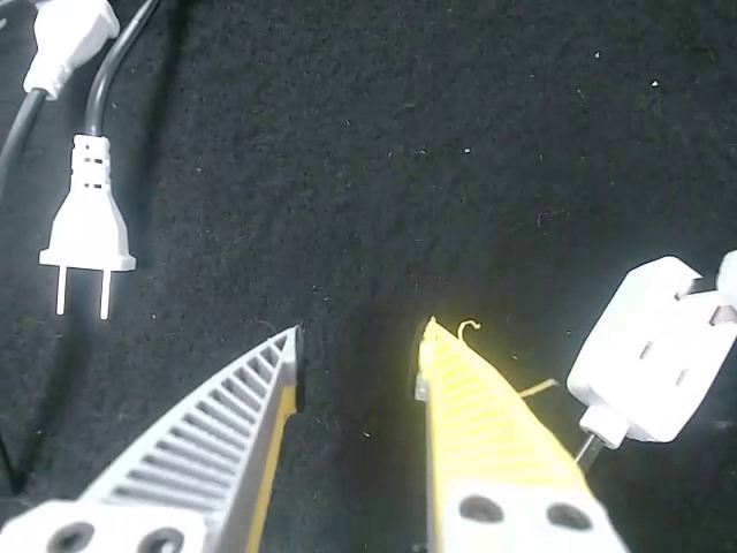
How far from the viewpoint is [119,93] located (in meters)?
0.174

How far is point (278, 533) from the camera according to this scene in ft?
0.484

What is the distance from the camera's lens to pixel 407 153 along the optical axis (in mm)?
175

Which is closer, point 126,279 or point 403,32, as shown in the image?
point 126,279

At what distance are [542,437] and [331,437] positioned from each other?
0.078 meters

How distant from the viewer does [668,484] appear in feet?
0.511

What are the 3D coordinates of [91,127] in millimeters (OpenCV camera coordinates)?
(-75, -40, 149)

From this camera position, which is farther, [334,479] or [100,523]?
[334,479]

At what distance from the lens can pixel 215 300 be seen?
0.161m

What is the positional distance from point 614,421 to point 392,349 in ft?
0.214

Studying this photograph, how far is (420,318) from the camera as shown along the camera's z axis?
6.42 inches

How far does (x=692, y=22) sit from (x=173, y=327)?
21.4cm

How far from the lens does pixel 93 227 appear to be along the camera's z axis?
0.148 m

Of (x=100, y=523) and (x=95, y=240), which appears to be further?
(x=95, y=240)

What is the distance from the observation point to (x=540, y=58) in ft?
0.613

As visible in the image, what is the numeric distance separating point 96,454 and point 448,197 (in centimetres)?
13.1

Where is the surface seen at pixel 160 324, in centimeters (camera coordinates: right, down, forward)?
(-5.8, 1.7, 15.8)

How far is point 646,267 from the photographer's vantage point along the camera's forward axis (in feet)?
0.504

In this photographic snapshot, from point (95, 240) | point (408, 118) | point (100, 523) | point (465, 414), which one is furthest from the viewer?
point (408, 118)

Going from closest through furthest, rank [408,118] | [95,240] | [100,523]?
[100,523] < [95,240] < [408,118]

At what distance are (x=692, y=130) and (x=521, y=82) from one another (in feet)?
0.204

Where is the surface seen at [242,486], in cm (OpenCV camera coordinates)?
(-1.8, 3.5, 8.3)

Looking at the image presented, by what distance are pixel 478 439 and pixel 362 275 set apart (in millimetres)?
81
